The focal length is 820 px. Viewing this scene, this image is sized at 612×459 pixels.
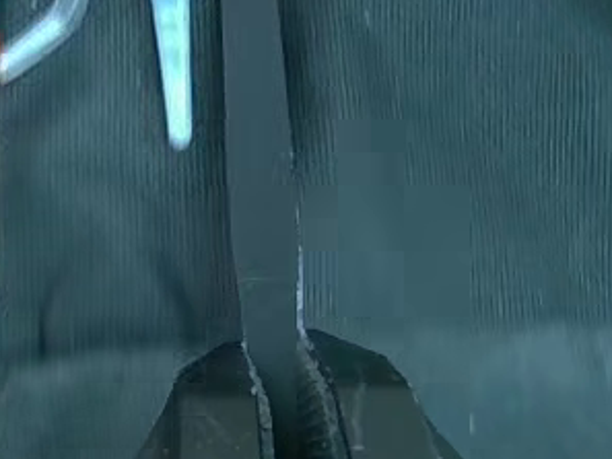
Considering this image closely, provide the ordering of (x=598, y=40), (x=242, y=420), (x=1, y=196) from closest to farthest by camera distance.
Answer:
(x=242, y=420) → (x=1, y=196) → (x=598, y=40)

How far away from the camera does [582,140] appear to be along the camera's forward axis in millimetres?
136

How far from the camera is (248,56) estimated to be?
0.394ft

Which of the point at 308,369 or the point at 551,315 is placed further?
the point at 551,315

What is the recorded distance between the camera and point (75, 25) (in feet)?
0.389

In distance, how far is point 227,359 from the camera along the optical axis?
0.295ft

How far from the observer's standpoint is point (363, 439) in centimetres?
7.1

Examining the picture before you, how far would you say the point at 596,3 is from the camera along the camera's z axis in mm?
146

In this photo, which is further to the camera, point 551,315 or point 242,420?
point 551,315

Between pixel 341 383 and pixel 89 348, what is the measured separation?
4.1cm

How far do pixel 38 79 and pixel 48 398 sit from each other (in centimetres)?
4.6

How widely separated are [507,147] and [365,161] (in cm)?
2.4

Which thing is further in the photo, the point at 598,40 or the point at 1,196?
the point at 598,40

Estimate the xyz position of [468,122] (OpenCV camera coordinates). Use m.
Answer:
(0.025, -0.017, 0.132)

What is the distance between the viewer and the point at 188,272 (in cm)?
11.2

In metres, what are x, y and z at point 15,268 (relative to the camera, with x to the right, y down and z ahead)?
(-0.039, 0.005, 0.106)

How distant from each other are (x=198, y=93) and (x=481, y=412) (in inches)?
2.46

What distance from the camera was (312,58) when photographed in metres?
0.127

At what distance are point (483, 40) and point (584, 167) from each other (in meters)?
0.026

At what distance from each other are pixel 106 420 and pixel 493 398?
0.187ft

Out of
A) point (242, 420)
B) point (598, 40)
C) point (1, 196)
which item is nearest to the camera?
point (242, 420)

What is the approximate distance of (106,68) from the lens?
0.118 metres

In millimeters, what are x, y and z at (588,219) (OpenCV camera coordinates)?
(44, -1, 134)
